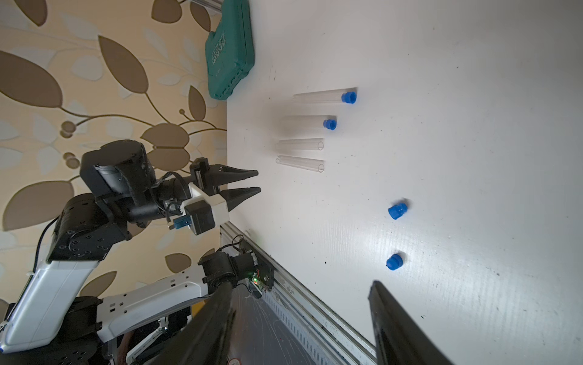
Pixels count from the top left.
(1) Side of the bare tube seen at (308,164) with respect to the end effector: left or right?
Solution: right
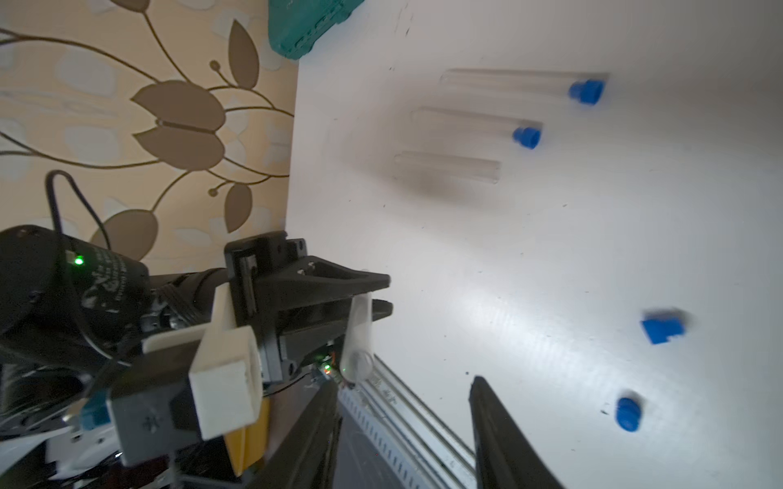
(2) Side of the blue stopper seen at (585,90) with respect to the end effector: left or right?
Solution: right
